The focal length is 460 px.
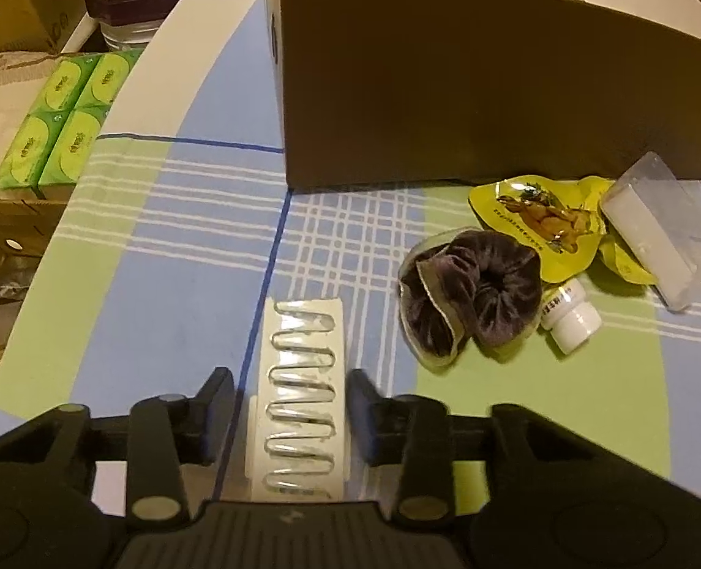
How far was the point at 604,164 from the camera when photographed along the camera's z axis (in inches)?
9.67

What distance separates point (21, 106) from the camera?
612mm

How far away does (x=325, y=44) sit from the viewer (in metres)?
0.152

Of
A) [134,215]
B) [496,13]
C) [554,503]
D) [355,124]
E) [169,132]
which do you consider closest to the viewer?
[554,503]

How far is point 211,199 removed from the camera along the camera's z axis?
0.738 ft

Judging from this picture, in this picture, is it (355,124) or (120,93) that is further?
(120,93)

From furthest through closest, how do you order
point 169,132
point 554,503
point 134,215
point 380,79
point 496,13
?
point 169,132
point 134,215
point 380,79
point 496,13
point 554,503

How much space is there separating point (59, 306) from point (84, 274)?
21 mm

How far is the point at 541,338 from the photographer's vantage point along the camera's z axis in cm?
20.8

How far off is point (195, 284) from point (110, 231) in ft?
0.191

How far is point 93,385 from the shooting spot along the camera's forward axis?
0.570 ft

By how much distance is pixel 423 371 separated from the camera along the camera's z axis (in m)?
0.195

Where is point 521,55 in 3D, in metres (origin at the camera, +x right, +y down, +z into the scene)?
(0.075, -0.094, 0.166)

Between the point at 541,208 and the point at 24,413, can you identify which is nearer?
the point at 24,413

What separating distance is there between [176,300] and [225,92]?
5.68 inches

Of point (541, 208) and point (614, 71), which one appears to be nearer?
point (614, 71)

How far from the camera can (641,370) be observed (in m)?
0.205

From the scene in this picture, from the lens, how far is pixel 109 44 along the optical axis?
32.16 inches

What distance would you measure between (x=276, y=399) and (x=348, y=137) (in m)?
0.124

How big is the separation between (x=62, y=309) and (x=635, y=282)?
0.292m

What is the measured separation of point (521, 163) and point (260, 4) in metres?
0.239

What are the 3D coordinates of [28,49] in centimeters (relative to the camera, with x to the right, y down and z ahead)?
(-67.5, -50.8, 70.3)

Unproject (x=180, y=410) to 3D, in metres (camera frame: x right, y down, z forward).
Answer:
(-0.037, 0.029, 0.095)
